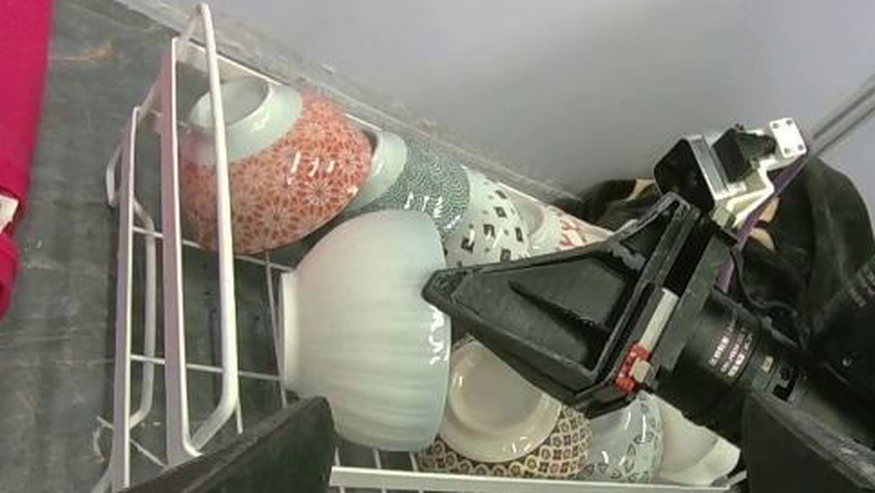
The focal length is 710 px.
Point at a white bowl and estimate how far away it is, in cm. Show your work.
Position in the image: (363, 343)
Opposite edges: (364, 216), (364, 443)
Apparent span = 443 − 216 = 227 px
True span ≈ 10.2 cm
Distance from the camera = focal length × true span / apparent span = 710 × 10.2 / 227 = 31.9 cm
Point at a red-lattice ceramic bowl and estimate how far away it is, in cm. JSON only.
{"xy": [299, 156], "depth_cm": 37.2}
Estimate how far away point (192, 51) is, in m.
0.394
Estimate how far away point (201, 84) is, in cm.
41.2
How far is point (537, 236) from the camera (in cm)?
51.2
